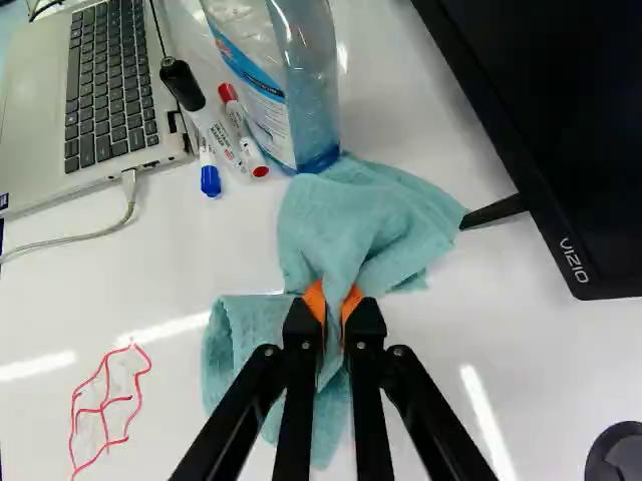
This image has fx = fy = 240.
Camera distance of the monitor at (563, 121)? Give it in centimetres. A rough figure will do.
=> 15cm, roughly.
Camera distance of the laptop at (100, 89)? Give it in centimetres. A rough figure will do.
=> 26cm, roughly.
Camera distance of point (385, 15)? Give it in centimetres. A rough figure will do.
=> 31cm, roughly.
Camera distance of point (415, 261)? Give it in centimetres. A rough figure will do.
=> 20cm, roughly.
Camera distance of point (153, 443)? Give it in centimetres. A rough figure will do.
=> 19cm, roughly.
Camera distance of point (511, 137)? Give it in centimetres. A rough figure will do.
=> 19cm, roughly.
